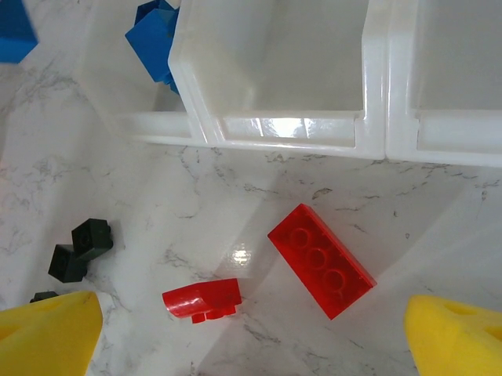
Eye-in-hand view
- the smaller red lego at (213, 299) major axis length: 2.1 inches
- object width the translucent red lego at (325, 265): 1.3 inches
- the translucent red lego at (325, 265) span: 2.5 inches
